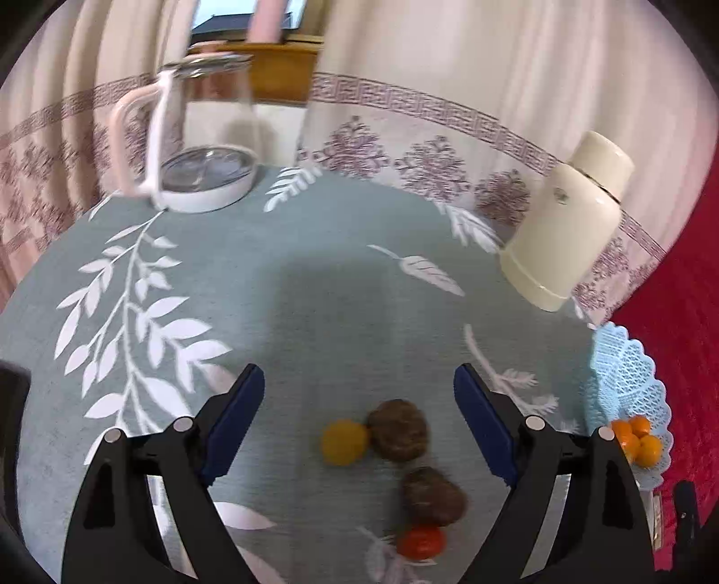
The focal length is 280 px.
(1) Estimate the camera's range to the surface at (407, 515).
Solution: 4.9 in
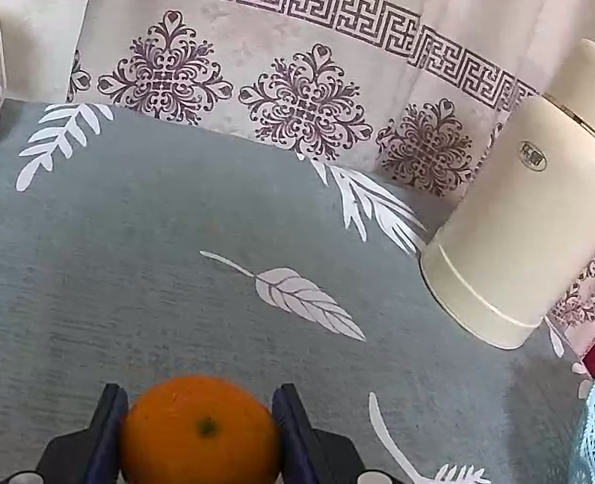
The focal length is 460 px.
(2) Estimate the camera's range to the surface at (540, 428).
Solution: 11.4 in
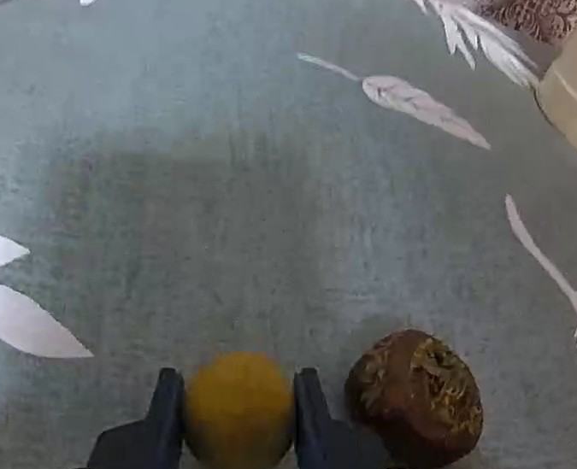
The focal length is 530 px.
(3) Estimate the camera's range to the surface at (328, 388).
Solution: 5.8 in
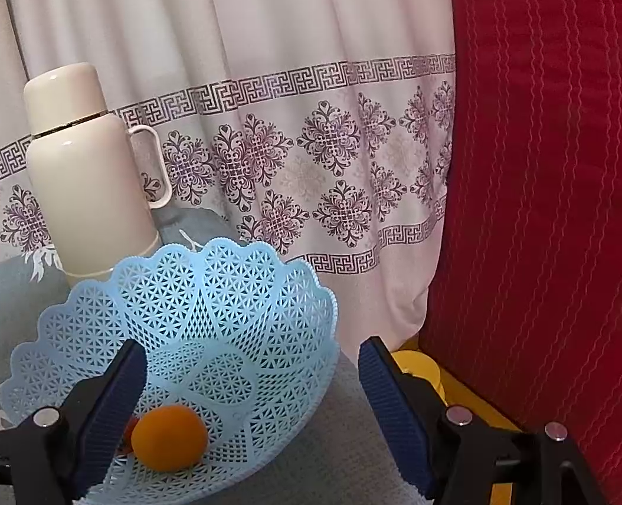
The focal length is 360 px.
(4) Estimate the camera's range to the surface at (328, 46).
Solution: 24.2 in
